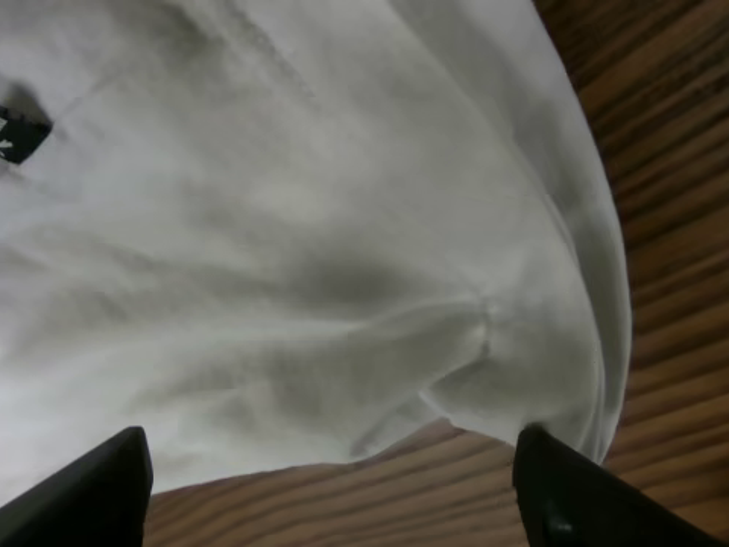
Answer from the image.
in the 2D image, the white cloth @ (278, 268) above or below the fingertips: Above
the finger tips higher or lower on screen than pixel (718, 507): Higher
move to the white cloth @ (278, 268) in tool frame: Left: 0.6 in, up: 1.0 in, forward: 1.2 in
